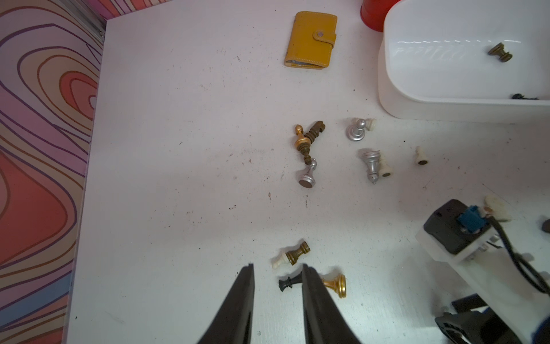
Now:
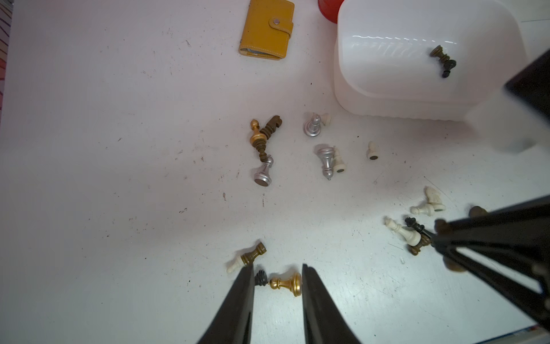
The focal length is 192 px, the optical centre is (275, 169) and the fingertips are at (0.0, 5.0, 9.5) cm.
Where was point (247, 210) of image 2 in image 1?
[291, 210]
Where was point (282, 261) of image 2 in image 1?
[325, 261]
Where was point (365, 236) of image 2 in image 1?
[414, 244]
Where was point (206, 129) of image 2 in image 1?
[254, 134]
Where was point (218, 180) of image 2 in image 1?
[264, 181]
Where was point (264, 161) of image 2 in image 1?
[308, 164]
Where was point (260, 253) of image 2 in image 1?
[304, 251]
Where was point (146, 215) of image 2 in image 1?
[201, 210]
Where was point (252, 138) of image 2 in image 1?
[297, 142]
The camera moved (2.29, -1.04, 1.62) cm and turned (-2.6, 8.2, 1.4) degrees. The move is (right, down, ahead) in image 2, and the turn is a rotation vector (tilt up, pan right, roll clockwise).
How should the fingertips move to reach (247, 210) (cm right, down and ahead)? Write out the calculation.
In image 1: (291, 210)
Lens distortion: small
Without the rotation = (291, 210) rotated by (2.6, -8.2, -1.4) degrees = (264, 201)
Shift in x = 264 - 247 = 17 px
Pixels from centre = 264 - 275 = -11 px
Depth = (focal length * move right - pixels from centre * move ahead) / shift = (192 * 2.29 - (-11) * 1.62) / 17 = (439.68 - (-17.82)) / 17 = 457.5 / 17 = 26.9 cm
Right of the camera ~ -4.0 cm
Down from the camera ~ 5.4 cm
Offset = (right, down, depth) - fingertips = (-4.0, 5.4, 26.9) - (0.0, 5.0, 9.5) = (-4.0, 0.4, 17.4) cm
Would closing now pinch that exact spot? no
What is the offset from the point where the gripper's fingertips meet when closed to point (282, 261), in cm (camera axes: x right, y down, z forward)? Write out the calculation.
In image 1: (325, 261)
Lens distortion: small
Without the rotation = (325, 261) rotated by (2.6, -8.2, -1.4) degrees = (298, 247)
Shift in x = 298 - 282 = 16 px
Pixels from centre = 298 - 275 = 23 px
Depth = (focal length * move right - pixels from centre * move ahead) / shift = (192 * 2.29 - 23 * 1.62) / 16 = (439.68 - 37.26) / 16 = 402.42 / 16 = 25.2 cm
Right of the camera ~ 0.8 cm
Down from the camera ~ 11.3 cm
Offset = (right, down, depth) - fingertips = (0.8, 11.3, 25.2) - (0.0, 5.0, 9.5) = (0.8, 6.3, 15.7) cm
Would closing now pinch that exact spot? no
